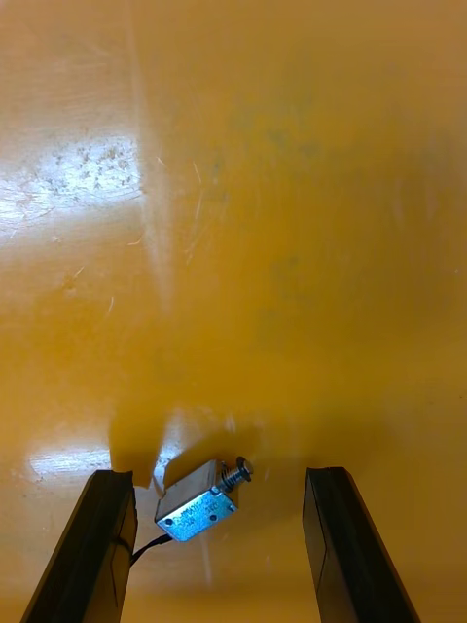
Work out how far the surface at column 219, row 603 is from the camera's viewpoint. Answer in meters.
The surface at column 219, row 603 sits about 0.120 m away.

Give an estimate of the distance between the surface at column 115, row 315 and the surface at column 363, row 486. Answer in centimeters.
About 8.2 cm, straight-line.

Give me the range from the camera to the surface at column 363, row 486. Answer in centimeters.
I'd say 10.6 cm.

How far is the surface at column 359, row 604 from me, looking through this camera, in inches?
I'd estimate 2.6 in.

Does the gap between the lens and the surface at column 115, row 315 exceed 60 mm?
Yes

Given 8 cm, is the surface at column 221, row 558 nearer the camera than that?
No

